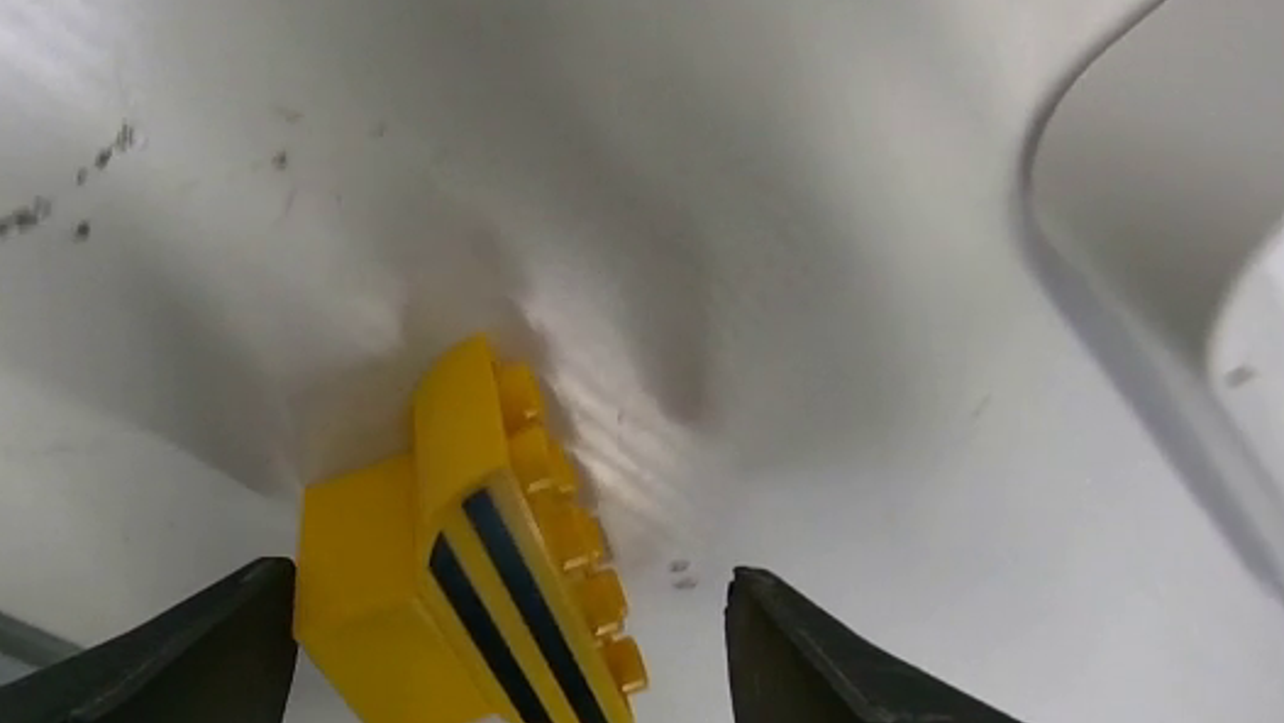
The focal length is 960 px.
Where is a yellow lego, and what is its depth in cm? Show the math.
Position in the image: (460, 602)
Edge pixels: (302, 644), (591, 517)
Size in pixels = √((591 − 302)² + (644 − 517)²) = 316 px
Physical size ≈ 4.4 cm
Depth = focal length × physical size ÷ size in pixels = 960 × 4.4 ÷ 316 = 13.4 cm
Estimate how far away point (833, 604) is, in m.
0.191
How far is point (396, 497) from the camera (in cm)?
14.7
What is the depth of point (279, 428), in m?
0.148
